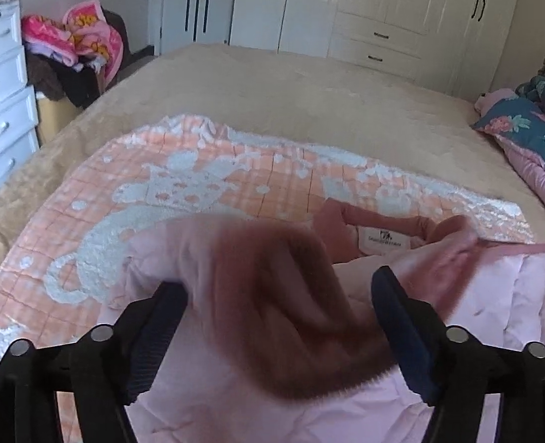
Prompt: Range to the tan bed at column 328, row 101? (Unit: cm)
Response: 93.3 cm

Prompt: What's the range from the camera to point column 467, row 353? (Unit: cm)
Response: 6.3 cm

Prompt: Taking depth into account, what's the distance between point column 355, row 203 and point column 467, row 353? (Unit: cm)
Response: 49.6 cm

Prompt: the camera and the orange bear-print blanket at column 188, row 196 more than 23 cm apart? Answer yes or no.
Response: yes

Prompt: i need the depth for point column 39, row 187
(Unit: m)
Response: 0.437 m

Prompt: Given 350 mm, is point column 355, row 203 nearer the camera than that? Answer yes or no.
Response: no

